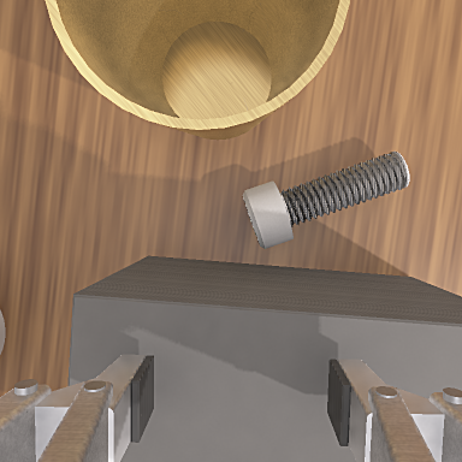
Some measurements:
How far must you still advance to be level with the box at (x=279, y=349) in inches?
0.2 in.
Work out how much the end effector should move sideways and vertically to point at the cup at (x=199, y=55). In inches, please.
Left 0.9 in, then up 5.0 in.
Looking at the wrist camera feed, what's the up/down separation between the bolt at (x=321, y=196) and the gripper's pointing line in inches?
Up 2.1 in.
Tell the distance of the fingers tips to point (x=264, y=59). In inches, please.
6.4 in.
Determine how far the end effector tips are from point (x=125, y=117). In inches, please.
6.1 in.
what in-plane offset gets the end effector aligned with the box at (x=279, y=349) in the wrist cam view
In inches, please.
Right 0.4 in, then up 0.3 in.
left or right to line up w/ the bolt at (x=321, y=196)?
Right.
how far forward must the claw go to be level with the bolt at (x=321, y=196)
In inches, please.
3.3 in.
